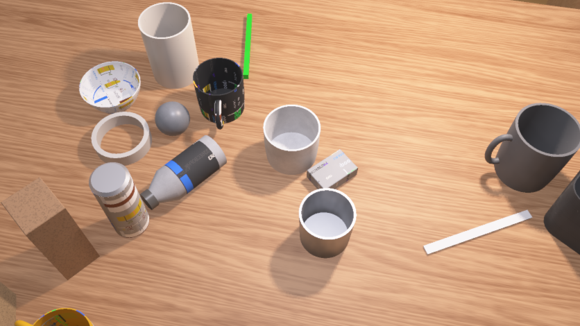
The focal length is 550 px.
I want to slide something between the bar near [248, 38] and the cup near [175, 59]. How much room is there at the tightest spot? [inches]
3.2
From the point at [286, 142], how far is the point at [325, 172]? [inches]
3.6
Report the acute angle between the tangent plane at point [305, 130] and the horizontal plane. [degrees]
86
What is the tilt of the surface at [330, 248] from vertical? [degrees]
2
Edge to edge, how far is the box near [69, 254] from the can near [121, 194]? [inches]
1.5
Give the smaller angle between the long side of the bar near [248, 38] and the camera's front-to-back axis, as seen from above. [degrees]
0
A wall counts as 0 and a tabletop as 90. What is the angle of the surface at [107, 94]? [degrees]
90
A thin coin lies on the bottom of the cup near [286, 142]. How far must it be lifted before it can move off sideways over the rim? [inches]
2.7
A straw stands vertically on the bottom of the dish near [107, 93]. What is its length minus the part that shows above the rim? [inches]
1.3
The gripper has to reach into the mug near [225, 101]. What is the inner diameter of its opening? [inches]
3.1
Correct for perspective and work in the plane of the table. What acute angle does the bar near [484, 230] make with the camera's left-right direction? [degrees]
20
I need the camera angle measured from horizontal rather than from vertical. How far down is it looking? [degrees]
58
